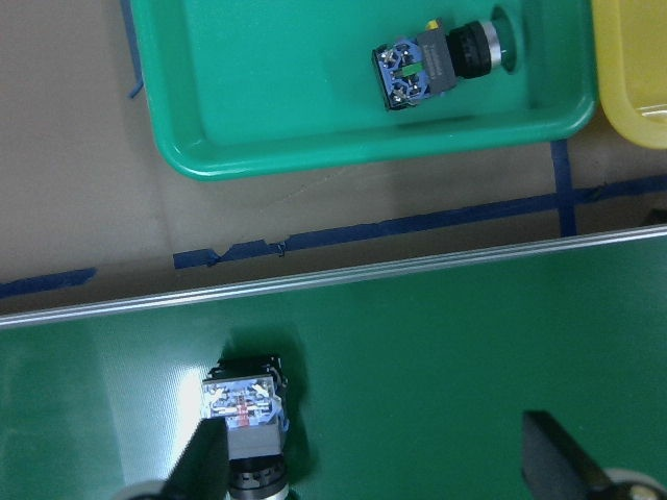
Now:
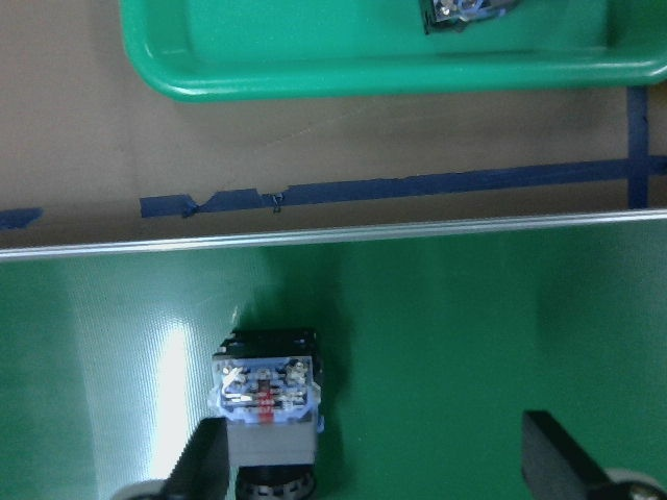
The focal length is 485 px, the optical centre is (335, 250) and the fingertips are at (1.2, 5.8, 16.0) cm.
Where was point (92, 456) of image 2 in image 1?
[120, 463]
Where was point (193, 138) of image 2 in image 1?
[212, 204]
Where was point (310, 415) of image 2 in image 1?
[274, 419]
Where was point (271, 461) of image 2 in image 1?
[250, 454]
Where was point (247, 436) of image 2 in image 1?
[231, 437]
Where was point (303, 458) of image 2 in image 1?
[273, 451]
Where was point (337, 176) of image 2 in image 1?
[327, 225]
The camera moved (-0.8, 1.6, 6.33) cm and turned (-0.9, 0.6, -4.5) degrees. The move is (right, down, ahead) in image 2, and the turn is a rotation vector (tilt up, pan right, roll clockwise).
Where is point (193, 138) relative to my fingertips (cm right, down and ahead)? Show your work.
In image 1: (212, 204)
Lens distortion: small
Corrected for the turn = (212, 204) rotated by (0.9, -0.6, 4.5) degrees = (211, 186)
Disparity in y = 186 - 138 = 48 px
Pixels from centre = 186 - 250 = -64 px
Depth = (focal length × move down - pixels from centre × move ahead) / disparity = (485 × 1.6 - (-64) × 6.33) / 48 = (776 - (-405.12)) / 48 = 1181.12 / 48 = 24.6 cm
Right of the camera = (x - centre x) × depth / focal length = (193 - 335) × 24.6 / 485 = -7.2 cm
Down from the camera = (y - centre y) × depth / focal length = (138 - 250) × 24.6 / 485 = -5.7 cm
Offset = (right, down, depth) - fingertips = (-7.2, -5.7, 24.6) - (1.2, 5.8, 16.0) = (-8.4, -11.5, 8.6) cm
Is that point where the fingertips would close? no
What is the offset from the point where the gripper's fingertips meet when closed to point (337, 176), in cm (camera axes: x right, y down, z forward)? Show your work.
In image 1: (327, 225)
Lens distortion: small
Corrected for the turn = (327, 225) rotated by (0.9, -0.6, 4.5) degrees = (324, 217)
Disparity in y = 217 - 176 = 41 px
Pixels from centre = 217 - 250 = -33 px
Depth = (focal length × move down - pixels from centre × move ahead) / disparity = (485 × 1.6 - (-33) × 6.33) / 41 = (776 - (-208.89)) / 41 = 984.89 / 41 = 24.0 cm
Right of the camera = (x - centre x) × depth / focal length = (337 - 335) × 24.0 / 485 = 0.1 cm
Down from the camera = (y - centre y) × depth / focal length = (176 - 250) × 24.0 / 485 = -3.7 cm
Offset = (right, down, depth) - fingertips = (0.1, -3.7, 24.0) - (1.2, 5.8, 16.0) = (-1.1, -9.5, 8.0) cm
Is that point where the fingertips would close? no
